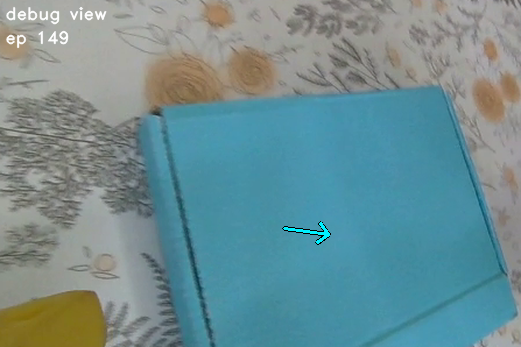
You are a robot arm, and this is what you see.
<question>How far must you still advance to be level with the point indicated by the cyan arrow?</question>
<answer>112mm</answer>
